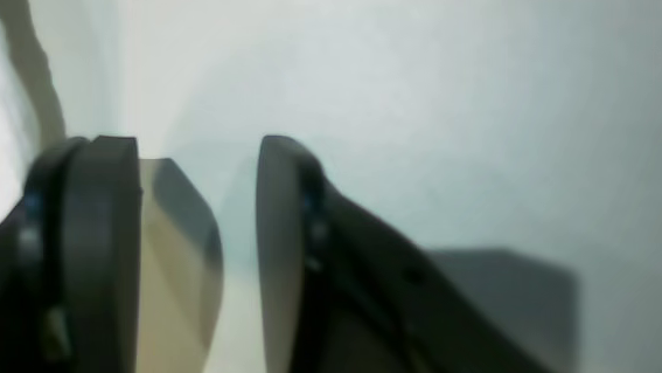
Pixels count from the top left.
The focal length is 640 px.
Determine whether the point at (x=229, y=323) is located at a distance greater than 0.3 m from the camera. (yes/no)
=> no
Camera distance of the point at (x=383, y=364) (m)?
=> 0.078 m, roughly.
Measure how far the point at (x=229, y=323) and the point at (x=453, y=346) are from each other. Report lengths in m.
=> Straight line: 0.080 m.
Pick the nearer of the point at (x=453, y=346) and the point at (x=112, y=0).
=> The point at (x=453, y=346) is nearer the lens.
